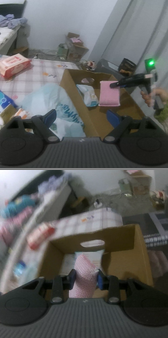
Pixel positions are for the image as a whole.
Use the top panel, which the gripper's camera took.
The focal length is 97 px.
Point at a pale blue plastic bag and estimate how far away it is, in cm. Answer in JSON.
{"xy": [49, 99], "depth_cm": 23.8}
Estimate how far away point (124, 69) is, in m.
1.151
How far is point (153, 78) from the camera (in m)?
0.254
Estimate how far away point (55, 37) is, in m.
1.688
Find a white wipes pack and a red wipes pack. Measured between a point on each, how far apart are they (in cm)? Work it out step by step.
White wipes pack: at (89, 96), depth ≈ 42.3 cm
Red wipes pack: at (12, 66), depth ≈ 35.4 cm
Offset in the image plane ≈ 38.2 cm
Depth offset = 42.3 - 35.4 = 6.9 cm
Total distance = √(offset in the image plane² + depth offset²) = √(38.2² + 6.9²) = 38.8 cm
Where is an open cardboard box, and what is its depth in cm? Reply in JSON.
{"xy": [70, 84], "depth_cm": 33.1}
